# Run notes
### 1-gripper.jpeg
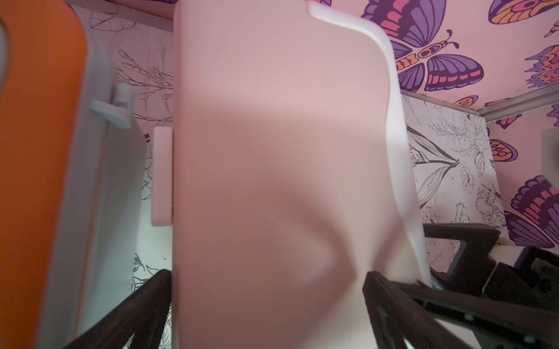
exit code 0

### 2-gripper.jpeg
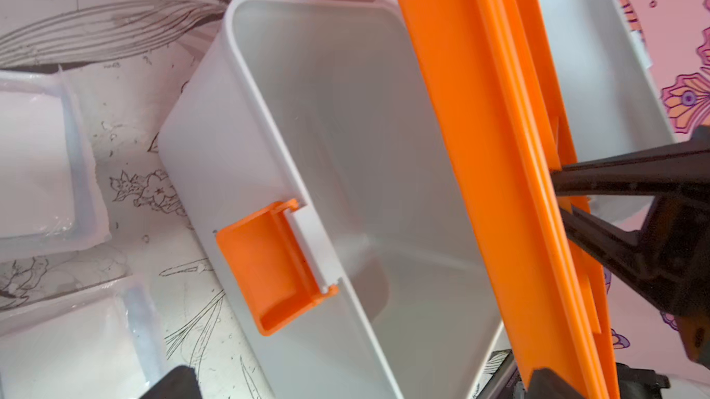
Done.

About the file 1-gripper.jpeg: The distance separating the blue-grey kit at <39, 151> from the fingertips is 0.10m.
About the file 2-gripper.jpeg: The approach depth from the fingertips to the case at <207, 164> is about 0.11m.
